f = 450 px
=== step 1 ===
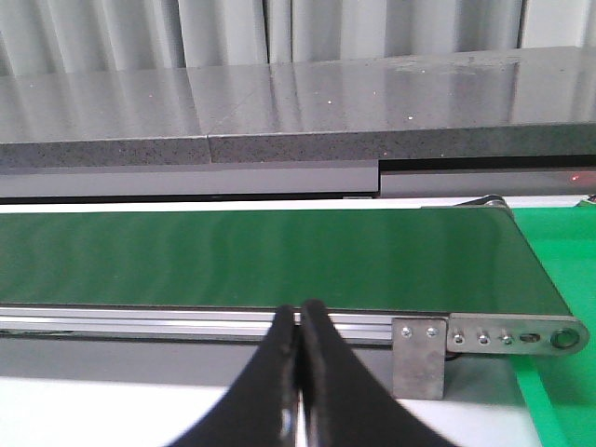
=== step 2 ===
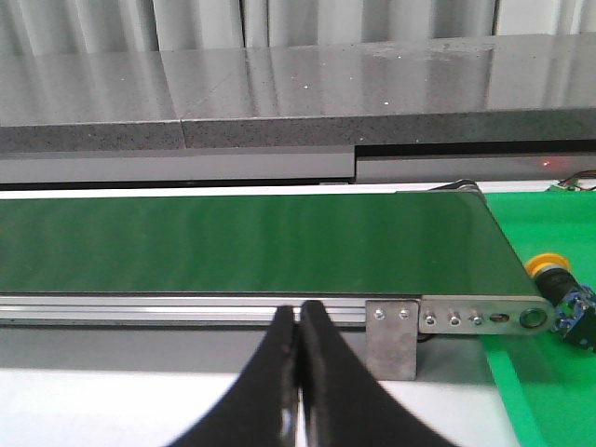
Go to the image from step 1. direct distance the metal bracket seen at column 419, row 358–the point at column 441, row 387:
28 mm.
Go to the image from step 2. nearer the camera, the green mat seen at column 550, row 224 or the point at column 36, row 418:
The point at column 36, row 418.
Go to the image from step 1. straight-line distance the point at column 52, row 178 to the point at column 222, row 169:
235 mm.
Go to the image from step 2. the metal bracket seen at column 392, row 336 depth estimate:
287 mm.
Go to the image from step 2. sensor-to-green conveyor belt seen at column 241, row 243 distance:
346 mm.
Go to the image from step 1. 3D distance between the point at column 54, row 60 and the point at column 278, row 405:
1216 mm.
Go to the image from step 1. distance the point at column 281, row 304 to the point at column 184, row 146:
322 mm.
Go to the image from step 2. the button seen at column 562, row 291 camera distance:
315 mm.
